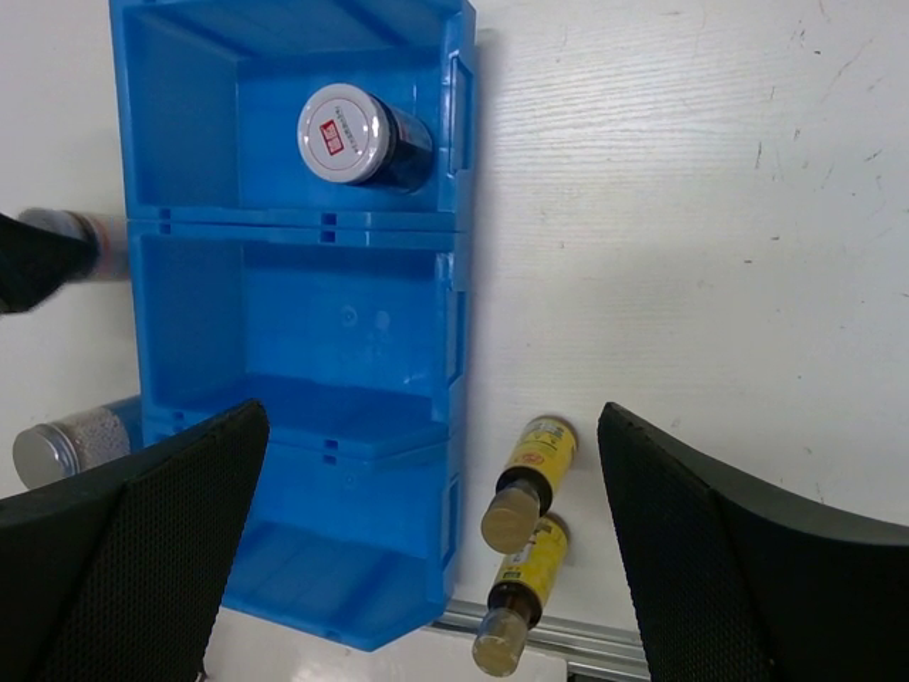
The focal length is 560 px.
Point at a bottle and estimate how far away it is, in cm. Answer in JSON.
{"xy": [529, 483], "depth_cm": 33.7}
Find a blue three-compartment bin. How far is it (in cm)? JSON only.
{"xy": [298, 291], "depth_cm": 49.6}
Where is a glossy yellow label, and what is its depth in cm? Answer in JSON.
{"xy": [547, 446], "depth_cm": 38.0}
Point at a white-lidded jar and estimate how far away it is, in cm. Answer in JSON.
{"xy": [358, 141], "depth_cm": 34.9}
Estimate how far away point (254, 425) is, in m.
0.141
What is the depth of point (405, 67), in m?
0.426
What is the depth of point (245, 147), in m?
0.485
